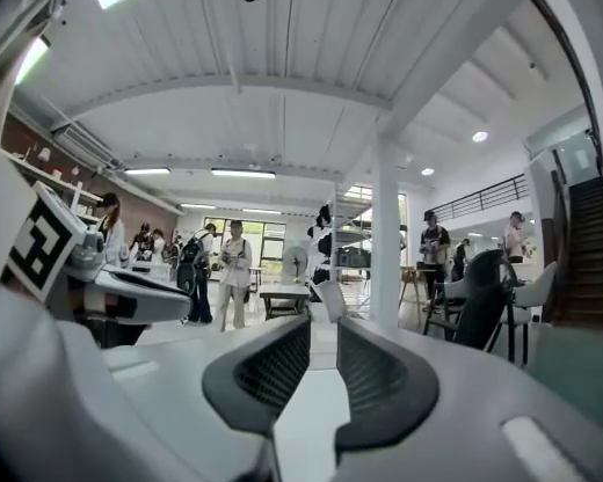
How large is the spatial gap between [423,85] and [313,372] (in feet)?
6.716

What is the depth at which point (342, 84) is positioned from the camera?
1.359 meters

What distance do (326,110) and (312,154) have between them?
1011mm

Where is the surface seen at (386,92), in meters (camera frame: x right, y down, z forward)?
(0.849, -1.580, 1.327)

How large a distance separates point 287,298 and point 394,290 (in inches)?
50.44

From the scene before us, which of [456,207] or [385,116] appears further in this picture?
[456,207]

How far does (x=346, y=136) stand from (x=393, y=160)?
0.872 m

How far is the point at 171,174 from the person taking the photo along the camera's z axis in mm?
3796

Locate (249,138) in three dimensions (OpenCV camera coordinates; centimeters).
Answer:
(-84.9, -158.8, 247.0)

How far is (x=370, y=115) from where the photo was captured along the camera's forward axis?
5.612 feet

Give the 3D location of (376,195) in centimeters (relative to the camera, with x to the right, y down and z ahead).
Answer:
(80.4, -49.8, 173.0)

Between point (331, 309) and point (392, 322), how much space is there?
0.706 metres

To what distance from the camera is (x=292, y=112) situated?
73.76 inches

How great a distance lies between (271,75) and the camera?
1.348 m

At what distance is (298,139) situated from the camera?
2405 millimetres

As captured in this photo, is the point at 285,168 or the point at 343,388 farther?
the point at 285,168

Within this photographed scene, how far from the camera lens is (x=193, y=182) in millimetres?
4242

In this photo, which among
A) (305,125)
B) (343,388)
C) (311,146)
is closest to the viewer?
(343,388)

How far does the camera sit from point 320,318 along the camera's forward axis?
9.186 ft

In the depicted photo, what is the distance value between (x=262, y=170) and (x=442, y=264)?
3.267m

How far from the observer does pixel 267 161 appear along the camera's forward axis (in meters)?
3.130

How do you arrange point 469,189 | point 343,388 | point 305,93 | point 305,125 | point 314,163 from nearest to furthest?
point 343,388 < point 305,93 < point 305,125 < point 314,163 < point 469,189

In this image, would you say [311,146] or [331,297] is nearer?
[331,297]
